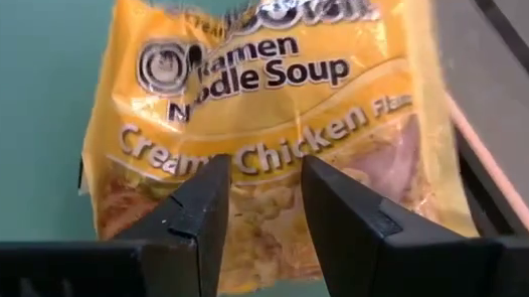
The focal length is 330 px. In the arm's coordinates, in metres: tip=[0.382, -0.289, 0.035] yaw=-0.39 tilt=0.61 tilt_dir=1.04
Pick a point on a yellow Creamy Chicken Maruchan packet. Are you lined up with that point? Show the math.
Yellow Creamy Chicken Maruchan packet: at (262, 90)
Spot straight below the gripper: (274, 174)
Error right in the picture ≈ -0.006 m
Error up in the picture ≈ 0.027 m
Picture right, in the arm's axes = (cos(yaw), sin(yaw)) = (cos(-0.39), sin(-0.39)) = (0.925, -0.380)
Picture up, in the arm's axes = (-sin(yaw), cos(yaw)) = (0.380, 0.925)
Move = error right × picture right + error up × picture up = -0.006 × (0.925, -0.380) + 0.027 × (0.380, 0.925) = (0.005, 0.027) m
New position = tip + move = (0.382, -0.289) + (0.005, 0.027) = (0.387, -0.262) m
Distance to move = √(0.005² + 0.027²) = 0.027 m
Lined up (within 0.02 m)? 0.027 ≥ 0.02, so no
